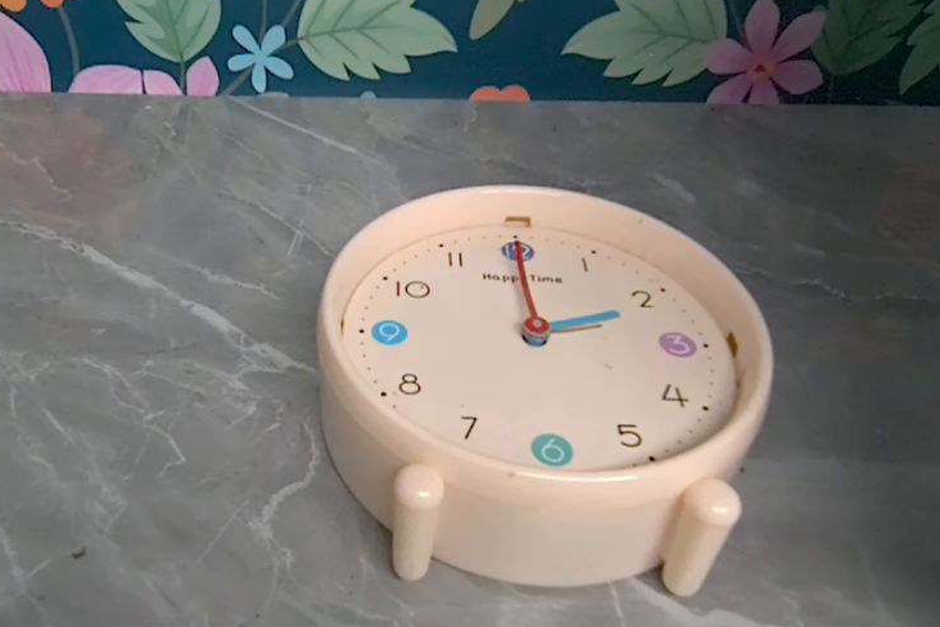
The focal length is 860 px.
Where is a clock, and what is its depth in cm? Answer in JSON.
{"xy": [539, 392], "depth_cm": 22.8}
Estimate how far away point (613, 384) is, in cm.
23.1
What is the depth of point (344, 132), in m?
0.399
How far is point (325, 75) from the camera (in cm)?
43.5
